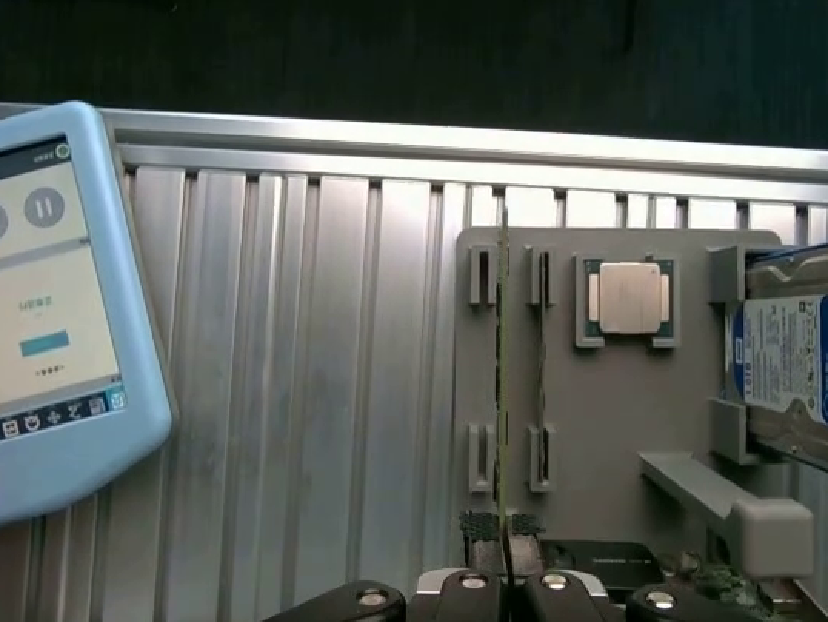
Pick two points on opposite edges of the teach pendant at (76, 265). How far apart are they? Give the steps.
Real span ≈ 22.8 cm
Opposite edges: (76, 102), (76, 501)
Span in the image = 501 − 102 = 399 px
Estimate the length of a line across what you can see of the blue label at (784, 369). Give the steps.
Real span ≈ 5.9 cm
Opposite edges: (784, 297), (784, 413)
Span in the image = 413 − 297 = 116 px
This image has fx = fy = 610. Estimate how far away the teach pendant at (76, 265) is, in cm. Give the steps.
Depth = focal length × real span / span in the image = 610 × 22.8 / 399 = 34.9 cm
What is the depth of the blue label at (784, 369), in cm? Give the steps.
Depth = focal length × real span / span in the image = 610 × 5.9 / 116 = 31.0 cm
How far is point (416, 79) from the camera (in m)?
1.227
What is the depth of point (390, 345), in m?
0.384
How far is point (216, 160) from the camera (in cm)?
38.6
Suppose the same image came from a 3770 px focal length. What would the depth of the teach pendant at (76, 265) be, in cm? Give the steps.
Depth = focal length × real span / span in the image = 3770 × 22.8 / 399 = 215.4 cm
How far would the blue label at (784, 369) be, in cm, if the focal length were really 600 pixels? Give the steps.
Depth = focal length × real span / span in the image = 600 × 5.9 / 116 = 30.5 cm
